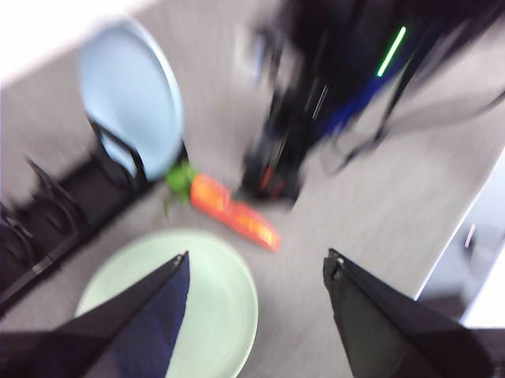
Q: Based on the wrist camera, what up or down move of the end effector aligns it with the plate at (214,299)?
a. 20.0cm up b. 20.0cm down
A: b
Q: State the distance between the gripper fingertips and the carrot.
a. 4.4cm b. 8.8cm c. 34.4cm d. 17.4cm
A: c
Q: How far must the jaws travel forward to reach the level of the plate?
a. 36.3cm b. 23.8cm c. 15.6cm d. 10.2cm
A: b
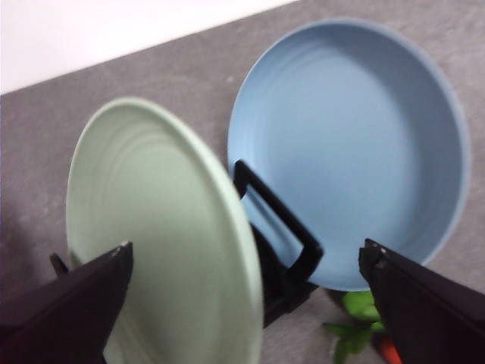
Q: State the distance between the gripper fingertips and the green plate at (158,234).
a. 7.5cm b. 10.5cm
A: b
